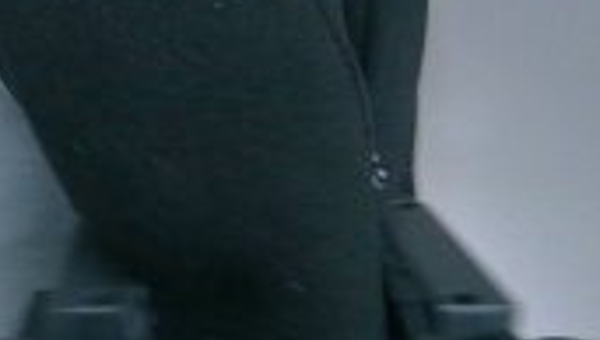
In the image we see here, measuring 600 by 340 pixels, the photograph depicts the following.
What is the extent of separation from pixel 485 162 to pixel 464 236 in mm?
26

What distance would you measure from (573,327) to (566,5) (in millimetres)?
109

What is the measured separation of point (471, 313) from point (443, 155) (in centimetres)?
15.1

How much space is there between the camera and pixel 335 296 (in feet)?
0.29

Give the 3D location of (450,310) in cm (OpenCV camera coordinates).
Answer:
(1.6, 1.5, 8.4)

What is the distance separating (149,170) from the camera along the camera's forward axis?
9.0 cm

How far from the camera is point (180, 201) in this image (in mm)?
89

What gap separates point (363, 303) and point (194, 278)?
20 millimetres

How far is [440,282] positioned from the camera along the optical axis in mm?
90

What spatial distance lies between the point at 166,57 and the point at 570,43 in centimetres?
20.8

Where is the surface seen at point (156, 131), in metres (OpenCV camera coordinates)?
(-0.017, -0.005, 0.090)

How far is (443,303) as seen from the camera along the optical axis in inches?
3.37

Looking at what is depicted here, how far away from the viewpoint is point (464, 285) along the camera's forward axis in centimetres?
8.9

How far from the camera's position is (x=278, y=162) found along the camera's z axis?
0.295 ft

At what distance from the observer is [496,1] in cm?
26.1

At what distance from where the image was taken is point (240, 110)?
91mm

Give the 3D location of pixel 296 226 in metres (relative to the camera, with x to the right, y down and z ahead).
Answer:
(-0.001, 0.007, 0.089)
